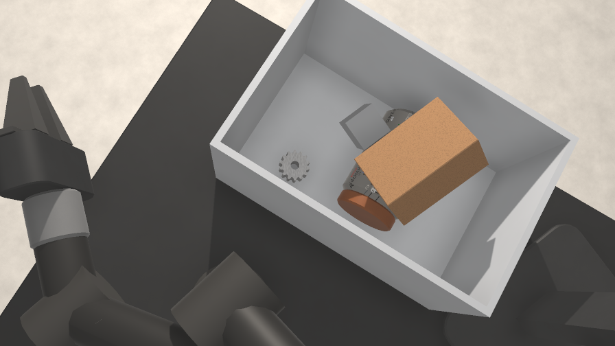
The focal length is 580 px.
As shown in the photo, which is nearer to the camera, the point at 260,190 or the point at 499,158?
the point at 260,190

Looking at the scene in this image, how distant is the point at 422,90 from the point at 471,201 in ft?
0.543

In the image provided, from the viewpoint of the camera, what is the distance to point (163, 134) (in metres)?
0.692

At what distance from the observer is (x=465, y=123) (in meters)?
0.658

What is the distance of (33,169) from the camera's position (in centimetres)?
52.4

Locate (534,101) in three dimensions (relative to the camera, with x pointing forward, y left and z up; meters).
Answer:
(1.725, -0.678, 0.215)

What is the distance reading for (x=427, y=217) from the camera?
0.709 meters

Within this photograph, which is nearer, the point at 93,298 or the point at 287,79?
the point at 93,298

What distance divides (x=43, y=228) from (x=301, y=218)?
0.828ft

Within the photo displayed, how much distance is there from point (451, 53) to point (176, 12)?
0.812 m

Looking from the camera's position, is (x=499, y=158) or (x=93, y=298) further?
(x=499, y=158)

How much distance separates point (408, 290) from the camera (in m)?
0.646

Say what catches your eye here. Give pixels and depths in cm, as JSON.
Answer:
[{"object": "box", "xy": [422, 160], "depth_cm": 55.5}, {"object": "cube", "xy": [364, 126], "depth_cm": 62.3}, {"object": "gear", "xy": [296, 160], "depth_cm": 68.5}]

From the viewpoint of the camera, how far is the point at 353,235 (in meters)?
0.538

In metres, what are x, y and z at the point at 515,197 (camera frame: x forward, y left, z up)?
(0.617, -0.223, -0.026)

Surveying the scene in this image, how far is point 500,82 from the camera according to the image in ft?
5.655

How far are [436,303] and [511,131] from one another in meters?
0.201

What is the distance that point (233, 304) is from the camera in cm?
46.6
